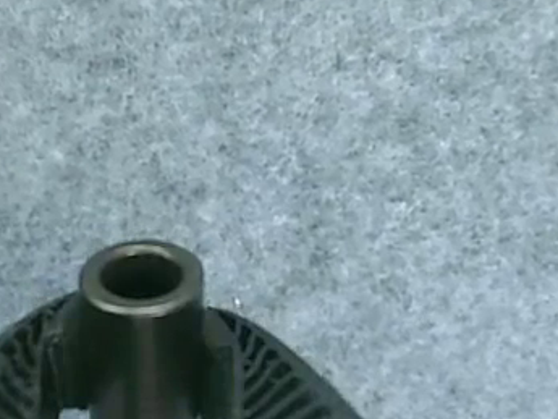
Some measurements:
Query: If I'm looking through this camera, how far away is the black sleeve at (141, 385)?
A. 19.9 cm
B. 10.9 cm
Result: B
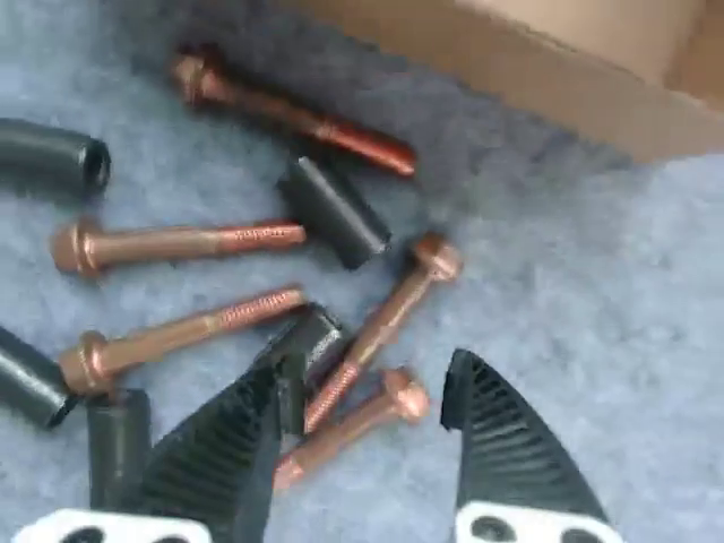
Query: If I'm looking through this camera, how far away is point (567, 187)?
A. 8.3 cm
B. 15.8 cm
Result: B
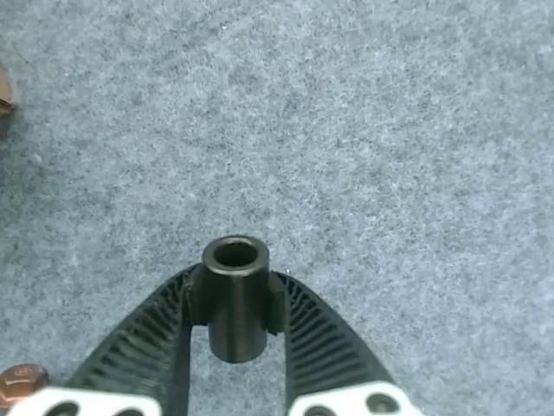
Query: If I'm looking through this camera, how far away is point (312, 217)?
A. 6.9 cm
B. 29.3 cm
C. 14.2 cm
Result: C
